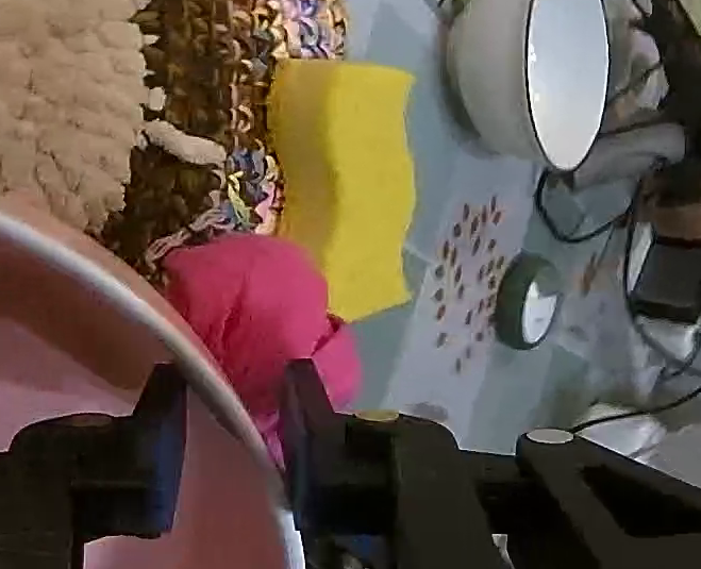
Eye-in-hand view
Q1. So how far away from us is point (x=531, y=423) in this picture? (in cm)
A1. around 57.5cm

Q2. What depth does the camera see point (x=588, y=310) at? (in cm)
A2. around 62.6cm

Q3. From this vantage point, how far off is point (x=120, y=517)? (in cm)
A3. around 9.3cm

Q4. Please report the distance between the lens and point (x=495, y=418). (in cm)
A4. around 51.9cm

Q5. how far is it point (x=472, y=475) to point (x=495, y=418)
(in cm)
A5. around 43.5cm

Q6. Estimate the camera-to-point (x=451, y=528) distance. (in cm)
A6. around 7.9cm

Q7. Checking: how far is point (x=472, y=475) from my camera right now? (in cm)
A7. around 9.7cm

